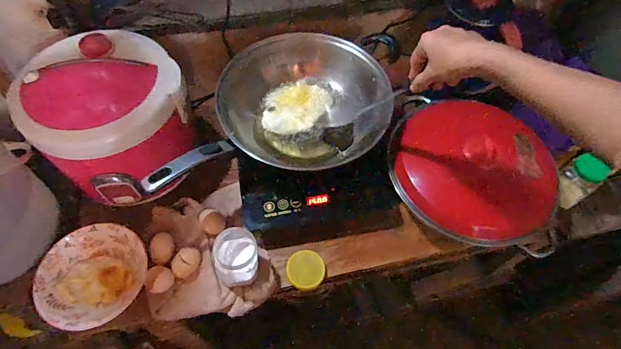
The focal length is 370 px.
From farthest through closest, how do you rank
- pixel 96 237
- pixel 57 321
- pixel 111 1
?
1. pixel 111 1
2. pixel 96 237
3. pixel 57 321

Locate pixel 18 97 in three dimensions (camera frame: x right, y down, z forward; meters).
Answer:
(-0.452, -0.119, 0.580)

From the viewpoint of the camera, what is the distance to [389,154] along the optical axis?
2.305ft

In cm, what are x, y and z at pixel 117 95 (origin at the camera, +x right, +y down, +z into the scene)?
(-36.5, -15.0, 70.8)

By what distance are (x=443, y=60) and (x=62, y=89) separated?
608mm

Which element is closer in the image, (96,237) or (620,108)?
(620,108)

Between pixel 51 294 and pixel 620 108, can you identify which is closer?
pixel 620 108

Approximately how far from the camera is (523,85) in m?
0.372

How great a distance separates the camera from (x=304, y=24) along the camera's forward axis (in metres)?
0.889

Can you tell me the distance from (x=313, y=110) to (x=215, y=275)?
376mm

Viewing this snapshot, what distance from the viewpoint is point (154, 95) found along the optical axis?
0.620 meters

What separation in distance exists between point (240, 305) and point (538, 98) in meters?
0.549

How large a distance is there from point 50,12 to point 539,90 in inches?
32.44

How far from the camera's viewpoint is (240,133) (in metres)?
0.687

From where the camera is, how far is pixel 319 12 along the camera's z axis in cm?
87.7

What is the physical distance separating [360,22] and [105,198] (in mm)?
658

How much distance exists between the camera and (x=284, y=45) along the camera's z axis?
0.715 meters

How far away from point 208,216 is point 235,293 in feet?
0.499

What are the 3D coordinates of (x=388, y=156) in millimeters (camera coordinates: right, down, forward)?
(146, -33, 702)

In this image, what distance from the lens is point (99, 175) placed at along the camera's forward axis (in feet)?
2.099

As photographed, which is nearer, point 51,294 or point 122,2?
point 51,294

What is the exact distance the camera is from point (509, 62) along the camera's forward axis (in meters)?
0.380

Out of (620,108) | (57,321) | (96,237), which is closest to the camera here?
(620,108)
